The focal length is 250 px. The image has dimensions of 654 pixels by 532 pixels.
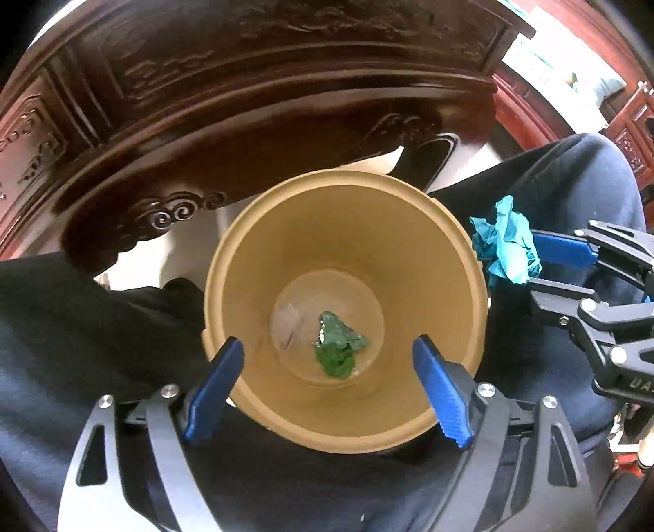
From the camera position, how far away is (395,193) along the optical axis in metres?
0.27

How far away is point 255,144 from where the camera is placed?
0.647ft

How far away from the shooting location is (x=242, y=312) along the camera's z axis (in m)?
0.27

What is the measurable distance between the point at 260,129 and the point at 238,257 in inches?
4.82

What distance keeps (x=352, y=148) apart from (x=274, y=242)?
0.15 meters

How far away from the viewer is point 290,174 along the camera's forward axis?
0.25m

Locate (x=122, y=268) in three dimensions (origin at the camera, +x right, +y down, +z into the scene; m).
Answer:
(-0.477, -0.012, 0.437)

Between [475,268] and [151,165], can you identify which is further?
[475,268]

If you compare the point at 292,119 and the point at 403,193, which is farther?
the point at 403,193

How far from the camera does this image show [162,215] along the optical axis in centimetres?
19.7

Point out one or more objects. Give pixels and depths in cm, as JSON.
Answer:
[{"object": "tan bin", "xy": [458, 246], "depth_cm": 25.2}, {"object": "crumpled green scrap", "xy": [337, 346], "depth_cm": 43.3}]

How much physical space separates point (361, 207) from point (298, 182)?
93 mm

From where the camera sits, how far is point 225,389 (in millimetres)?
90

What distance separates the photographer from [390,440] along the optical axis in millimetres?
186

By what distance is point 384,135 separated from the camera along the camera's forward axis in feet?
0.83

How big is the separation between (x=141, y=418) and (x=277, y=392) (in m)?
0.22

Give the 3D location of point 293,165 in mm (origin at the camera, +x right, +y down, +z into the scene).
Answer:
(-35, -110, 238)

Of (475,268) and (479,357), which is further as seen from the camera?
(475,268)
